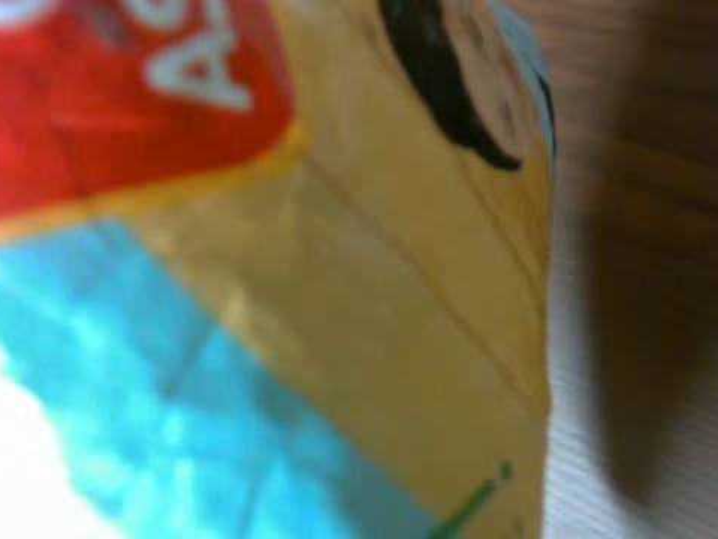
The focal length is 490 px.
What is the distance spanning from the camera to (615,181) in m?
0.178

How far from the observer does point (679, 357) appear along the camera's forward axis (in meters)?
0.169

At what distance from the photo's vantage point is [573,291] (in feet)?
0.616

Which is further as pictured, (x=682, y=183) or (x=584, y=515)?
(x=584, y=515)

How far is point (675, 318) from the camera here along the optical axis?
0.169 m

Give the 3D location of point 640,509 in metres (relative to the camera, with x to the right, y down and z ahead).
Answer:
(0.105, 0.090, 0.177)

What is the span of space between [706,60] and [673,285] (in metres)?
0.078

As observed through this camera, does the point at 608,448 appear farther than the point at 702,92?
Yes

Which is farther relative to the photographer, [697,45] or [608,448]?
[608,448]

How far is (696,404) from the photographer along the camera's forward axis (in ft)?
0.546

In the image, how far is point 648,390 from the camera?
0.574 feet

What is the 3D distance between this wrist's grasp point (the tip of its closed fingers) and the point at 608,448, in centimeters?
13.3

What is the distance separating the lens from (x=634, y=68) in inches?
6.80

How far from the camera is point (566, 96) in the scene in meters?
0.186

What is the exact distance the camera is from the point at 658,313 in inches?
6.78

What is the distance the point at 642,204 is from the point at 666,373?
62 mm

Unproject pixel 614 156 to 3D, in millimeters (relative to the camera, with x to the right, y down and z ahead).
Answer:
(95, -42, 178)

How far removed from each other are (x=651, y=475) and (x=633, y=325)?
0.055 metres

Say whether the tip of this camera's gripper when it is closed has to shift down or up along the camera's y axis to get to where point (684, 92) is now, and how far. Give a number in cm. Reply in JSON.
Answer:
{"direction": "up", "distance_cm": 9.6}

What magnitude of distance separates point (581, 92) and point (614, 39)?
21 mm

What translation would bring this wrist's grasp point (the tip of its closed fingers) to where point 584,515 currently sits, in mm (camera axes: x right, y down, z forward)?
(87, 63, 94)

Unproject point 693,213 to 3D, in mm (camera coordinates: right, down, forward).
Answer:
(116, -20, 165)

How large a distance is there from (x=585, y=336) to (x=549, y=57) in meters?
0.110

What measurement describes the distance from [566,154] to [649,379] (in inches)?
3.53
